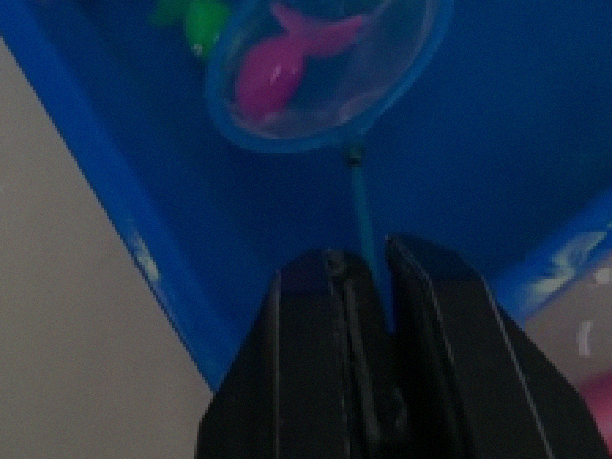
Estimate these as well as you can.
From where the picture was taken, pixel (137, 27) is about 22cm away.
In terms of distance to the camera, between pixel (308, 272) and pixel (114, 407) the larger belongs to pixel (114, 407).
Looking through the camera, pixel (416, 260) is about 8cm away.
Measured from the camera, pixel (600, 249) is 13cm away.
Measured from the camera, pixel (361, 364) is 7cm away.
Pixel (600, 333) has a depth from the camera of 18cm.
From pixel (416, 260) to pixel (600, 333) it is 12cm.
